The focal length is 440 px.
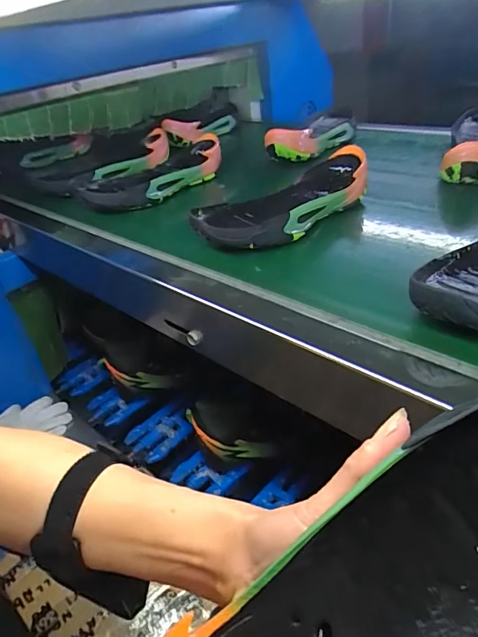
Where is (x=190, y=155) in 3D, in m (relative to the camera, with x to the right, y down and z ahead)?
(-0.085, -0.286, 0.765)

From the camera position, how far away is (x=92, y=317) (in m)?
1.003

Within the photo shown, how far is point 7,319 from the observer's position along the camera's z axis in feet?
2.887

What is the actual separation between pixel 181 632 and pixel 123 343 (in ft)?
2.361

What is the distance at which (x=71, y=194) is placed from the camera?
0.757m

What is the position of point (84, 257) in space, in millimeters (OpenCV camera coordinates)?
(-202, -79, 571)

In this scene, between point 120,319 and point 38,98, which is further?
point 120,319

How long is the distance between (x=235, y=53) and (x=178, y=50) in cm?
16.4

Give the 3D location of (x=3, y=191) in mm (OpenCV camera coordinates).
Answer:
(-452, -244, 839)

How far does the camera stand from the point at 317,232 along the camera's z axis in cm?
54.4

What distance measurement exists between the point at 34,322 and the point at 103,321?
0.532ft

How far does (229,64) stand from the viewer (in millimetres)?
1007

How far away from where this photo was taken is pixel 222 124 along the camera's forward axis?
3.298ft

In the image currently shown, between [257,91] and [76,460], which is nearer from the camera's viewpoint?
[76,460]

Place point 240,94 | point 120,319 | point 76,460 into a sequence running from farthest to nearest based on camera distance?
point 240,94
point 120,319
point 76,460

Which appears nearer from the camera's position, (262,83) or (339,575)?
(339,575)

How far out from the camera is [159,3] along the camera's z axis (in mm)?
745

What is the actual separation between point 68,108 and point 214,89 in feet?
1.233

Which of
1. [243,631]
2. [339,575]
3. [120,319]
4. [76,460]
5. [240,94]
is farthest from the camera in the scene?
[240,94]

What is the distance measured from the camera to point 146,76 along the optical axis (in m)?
0.869

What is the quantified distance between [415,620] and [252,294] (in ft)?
1.000

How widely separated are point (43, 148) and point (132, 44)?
0.284 metres

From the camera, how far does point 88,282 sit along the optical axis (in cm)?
60.6
